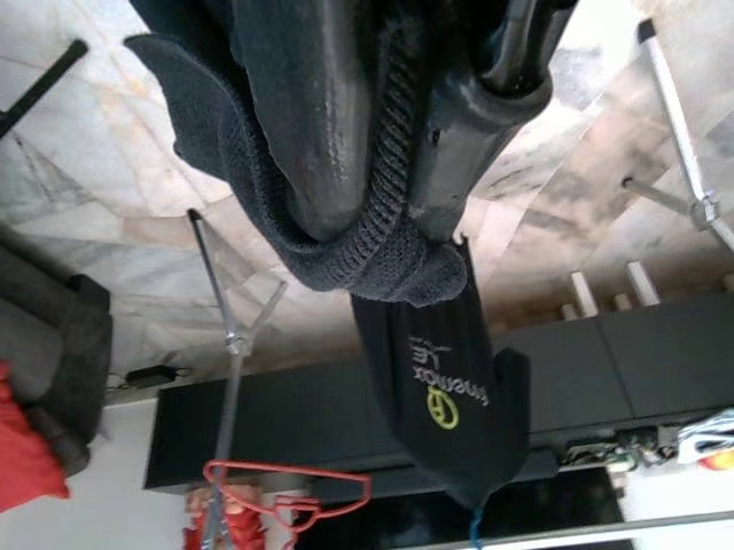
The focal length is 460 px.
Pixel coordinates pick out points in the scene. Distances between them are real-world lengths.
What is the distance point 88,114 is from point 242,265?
519mm

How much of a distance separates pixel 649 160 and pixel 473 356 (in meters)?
0.69

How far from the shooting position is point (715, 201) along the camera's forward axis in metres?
0.79

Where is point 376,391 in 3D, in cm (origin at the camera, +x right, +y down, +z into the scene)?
(1.5, 17.3, 72.2)

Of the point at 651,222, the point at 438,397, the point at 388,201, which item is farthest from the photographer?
the point at 651,222

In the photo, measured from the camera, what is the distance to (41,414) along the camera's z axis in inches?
39.42

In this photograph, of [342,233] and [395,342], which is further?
[395,342]

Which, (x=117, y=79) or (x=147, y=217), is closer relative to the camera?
(x=117, y=79)

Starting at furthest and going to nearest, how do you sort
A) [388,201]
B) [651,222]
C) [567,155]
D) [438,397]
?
1. [651,222]
2. [567,155]
3. [438,397]
4. [388,201]

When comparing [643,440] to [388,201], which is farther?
[643,440]

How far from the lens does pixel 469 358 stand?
33.59 inches

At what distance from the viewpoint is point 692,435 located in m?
1.20

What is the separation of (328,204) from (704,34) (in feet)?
3.55

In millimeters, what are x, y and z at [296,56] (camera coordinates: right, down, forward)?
(-12, -37, 75)

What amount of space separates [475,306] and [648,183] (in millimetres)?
623

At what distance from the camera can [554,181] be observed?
1.12 metres

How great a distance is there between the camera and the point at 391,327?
2.616ft

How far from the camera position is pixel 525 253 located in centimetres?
136.8

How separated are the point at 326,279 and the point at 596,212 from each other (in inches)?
52.03

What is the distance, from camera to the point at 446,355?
0.83m

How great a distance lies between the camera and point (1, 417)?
892mm

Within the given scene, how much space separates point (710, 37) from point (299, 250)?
1.09m

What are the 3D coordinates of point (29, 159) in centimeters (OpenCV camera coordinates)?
(-68.3, -24.8, 90.7)
